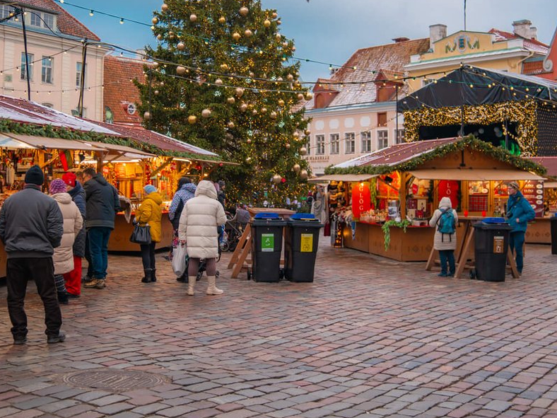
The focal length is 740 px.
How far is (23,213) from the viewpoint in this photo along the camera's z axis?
7.44 m

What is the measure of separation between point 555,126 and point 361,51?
31593mm

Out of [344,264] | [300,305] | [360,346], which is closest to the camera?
[360,346]

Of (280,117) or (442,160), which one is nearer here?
(442,160)

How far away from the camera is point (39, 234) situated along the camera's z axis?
744cm

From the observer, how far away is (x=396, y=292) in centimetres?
1195

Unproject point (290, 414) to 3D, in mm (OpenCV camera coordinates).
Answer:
(95, 1437, 5376)

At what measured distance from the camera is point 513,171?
59.2 ft

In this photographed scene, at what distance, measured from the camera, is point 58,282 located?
10.0 meters

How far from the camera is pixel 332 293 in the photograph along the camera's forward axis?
1172cm

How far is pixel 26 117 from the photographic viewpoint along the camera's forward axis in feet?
42.7

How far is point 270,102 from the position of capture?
21052mm

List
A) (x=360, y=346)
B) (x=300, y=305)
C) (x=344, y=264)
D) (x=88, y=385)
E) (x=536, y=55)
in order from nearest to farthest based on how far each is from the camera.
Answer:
(x=88, y=385) < (x=360, y=346) < (x=300, y=305) < (x=344, y=264) < (x=536, y=55)

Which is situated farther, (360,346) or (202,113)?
(202,113)

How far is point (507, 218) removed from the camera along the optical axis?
14953 mm

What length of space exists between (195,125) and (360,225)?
5543mm

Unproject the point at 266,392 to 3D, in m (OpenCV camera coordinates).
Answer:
(-0.08, 1.42, 5.94)

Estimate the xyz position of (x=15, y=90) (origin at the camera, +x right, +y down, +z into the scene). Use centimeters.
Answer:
(-1403, -640, 4012)

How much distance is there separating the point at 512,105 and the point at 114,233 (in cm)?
1511

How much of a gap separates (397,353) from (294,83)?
14797mm

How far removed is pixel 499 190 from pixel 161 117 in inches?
389

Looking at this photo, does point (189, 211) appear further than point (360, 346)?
Yes

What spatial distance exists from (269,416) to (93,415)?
1.20 meters
